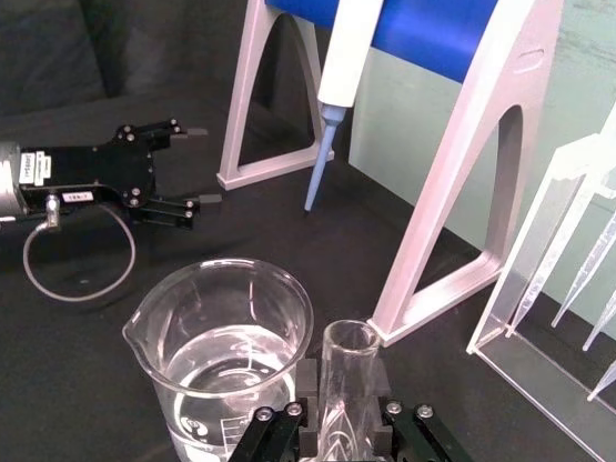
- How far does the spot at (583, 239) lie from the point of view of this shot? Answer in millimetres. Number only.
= 691
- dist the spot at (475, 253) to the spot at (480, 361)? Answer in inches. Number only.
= 5.9
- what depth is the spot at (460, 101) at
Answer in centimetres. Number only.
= 27.2
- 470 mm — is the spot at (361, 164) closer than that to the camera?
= no
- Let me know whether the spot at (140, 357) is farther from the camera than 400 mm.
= no
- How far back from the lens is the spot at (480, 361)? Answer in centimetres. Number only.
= 35.9
